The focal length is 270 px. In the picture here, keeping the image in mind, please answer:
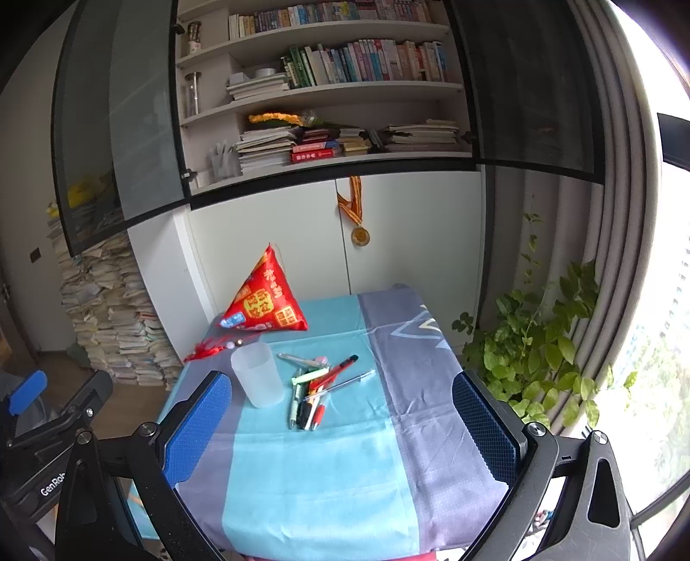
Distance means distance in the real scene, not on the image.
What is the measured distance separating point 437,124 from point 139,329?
1586 millimetres

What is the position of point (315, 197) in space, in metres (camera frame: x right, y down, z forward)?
(-0.085, -0.311, 0.804)

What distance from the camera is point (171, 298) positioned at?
0.853 metres

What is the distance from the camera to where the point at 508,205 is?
77.6 cm

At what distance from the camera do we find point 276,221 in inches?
32.60

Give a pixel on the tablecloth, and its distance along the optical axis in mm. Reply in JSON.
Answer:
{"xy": [311, 482], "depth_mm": 291}

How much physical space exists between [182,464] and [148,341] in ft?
4.433

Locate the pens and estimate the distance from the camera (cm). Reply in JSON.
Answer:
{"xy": [314, 386], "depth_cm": 43.8}

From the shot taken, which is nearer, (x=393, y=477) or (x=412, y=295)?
(x=393, y=477)

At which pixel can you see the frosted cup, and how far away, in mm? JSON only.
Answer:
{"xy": [257, 376], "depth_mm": 389}

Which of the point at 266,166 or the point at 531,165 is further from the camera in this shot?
the point at 266,166

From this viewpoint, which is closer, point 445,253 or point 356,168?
point 356,168

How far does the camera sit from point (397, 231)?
0.874 meters

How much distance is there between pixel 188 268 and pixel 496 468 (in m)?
0.958

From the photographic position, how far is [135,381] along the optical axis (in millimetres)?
1163

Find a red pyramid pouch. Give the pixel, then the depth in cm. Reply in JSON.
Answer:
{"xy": [262, 304], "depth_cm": 57.2}

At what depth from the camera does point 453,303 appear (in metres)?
1.025

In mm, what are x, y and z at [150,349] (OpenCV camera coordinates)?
(-965, 275, 1062)

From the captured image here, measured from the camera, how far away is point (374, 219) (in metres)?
0.849

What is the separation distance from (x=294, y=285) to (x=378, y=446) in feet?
2.271

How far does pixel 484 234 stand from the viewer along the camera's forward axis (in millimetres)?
897
